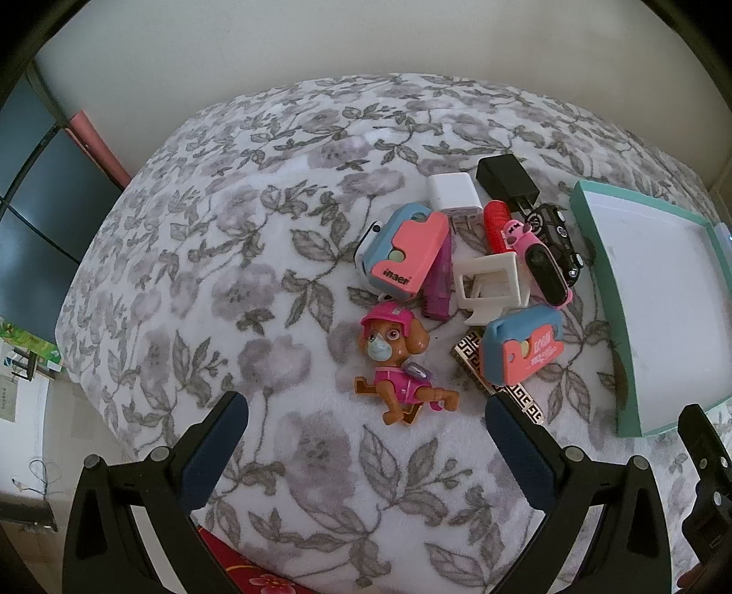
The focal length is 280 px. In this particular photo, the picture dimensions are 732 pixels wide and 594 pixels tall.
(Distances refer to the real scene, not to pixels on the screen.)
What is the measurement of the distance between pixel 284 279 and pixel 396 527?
211 millimetres

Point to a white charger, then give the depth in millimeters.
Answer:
[452,192], 205 millimeters

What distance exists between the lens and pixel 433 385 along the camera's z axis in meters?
0.18

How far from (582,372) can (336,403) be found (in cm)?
18.3

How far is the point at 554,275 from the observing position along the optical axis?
0.14 metres

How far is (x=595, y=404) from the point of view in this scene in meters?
0.15

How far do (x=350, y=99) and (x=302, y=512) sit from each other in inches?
20.19

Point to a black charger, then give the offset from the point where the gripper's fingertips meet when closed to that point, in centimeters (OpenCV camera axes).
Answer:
[505,176], offset (12.4, -15.6, 7.2)

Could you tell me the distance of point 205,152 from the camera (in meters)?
0.38

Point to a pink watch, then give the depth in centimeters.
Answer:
(544,265), 14.2 centimeters

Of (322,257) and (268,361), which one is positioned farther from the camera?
(322,257)

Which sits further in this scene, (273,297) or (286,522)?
(273,297)

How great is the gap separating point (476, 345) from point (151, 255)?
1.294 ft

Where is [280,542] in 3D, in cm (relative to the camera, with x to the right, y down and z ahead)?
(-6.2, 16.8, 14.9)

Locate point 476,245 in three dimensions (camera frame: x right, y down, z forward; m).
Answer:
(0.090, -0.056, 0.212)

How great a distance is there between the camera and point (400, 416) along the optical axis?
15.6cm

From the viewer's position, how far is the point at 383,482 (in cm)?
16.0

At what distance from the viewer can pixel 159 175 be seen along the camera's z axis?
0.40 meters

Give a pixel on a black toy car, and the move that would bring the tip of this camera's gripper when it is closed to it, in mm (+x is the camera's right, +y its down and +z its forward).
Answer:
(557, 238), offset (143, -91, 37)

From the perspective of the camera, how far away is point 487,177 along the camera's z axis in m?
0.22

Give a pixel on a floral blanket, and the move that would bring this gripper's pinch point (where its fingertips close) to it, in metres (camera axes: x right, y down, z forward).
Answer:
(228, 255), offset (-0.138, -0.094, 0.127)
